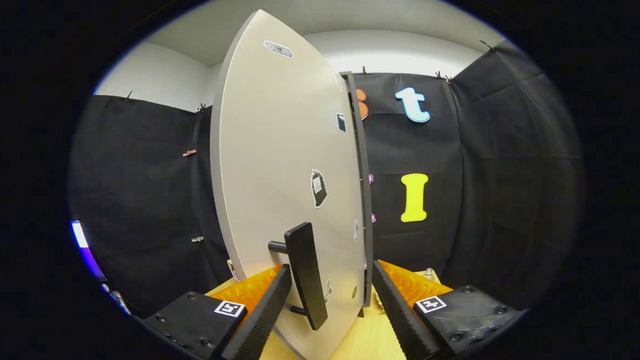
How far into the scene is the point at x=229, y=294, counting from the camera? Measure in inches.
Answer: 3.1
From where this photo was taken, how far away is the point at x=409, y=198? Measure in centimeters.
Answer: 87.4
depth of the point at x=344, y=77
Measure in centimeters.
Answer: 40.6
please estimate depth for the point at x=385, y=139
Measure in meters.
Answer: 0.885
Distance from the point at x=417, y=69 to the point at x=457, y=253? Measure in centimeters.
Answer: 138.7
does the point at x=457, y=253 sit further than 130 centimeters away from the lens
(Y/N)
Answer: N.
